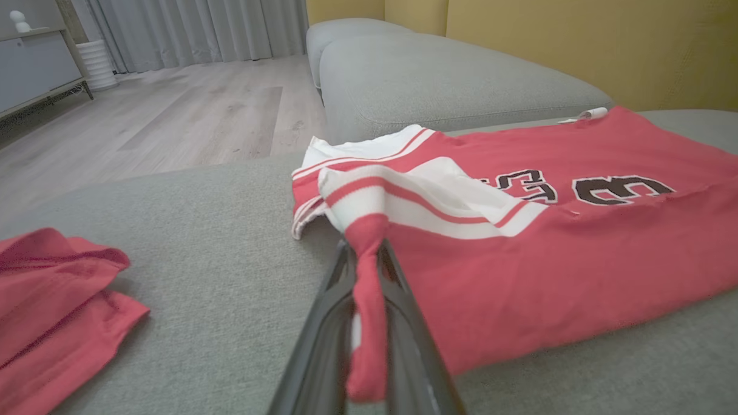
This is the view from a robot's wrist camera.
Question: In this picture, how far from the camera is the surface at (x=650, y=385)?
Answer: around 0.118m

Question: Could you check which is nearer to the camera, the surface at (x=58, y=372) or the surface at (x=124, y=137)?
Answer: the surface at (x=58, y=372)

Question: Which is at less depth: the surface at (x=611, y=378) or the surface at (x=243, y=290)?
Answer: the surface at (x=611, y=378)

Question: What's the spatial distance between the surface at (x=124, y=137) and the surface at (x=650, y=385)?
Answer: around 1.929m

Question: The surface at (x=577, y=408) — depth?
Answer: around 0.114m

